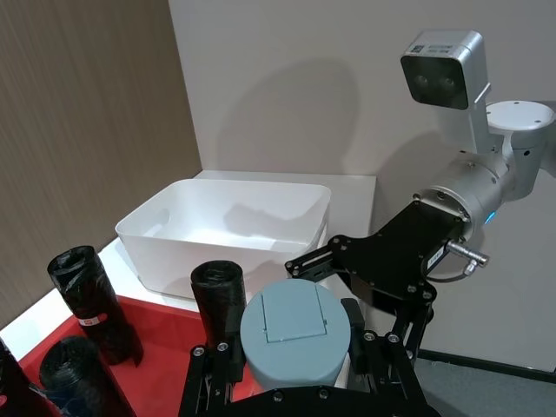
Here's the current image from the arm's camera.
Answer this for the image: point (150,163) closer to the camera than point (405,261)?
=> no
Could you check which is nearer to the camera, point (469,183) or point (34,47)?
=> Point (469,183).
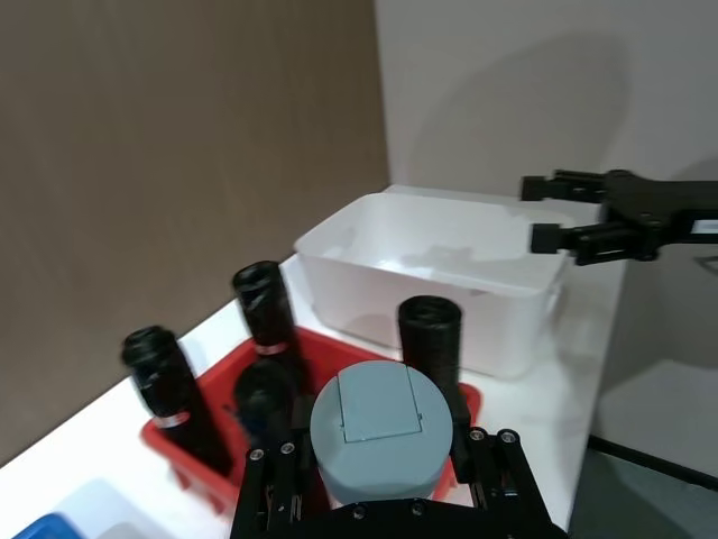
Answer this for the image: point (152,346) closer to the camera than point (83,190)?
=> yes
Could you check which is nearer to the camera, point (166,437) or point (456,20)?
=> Point (166,437).
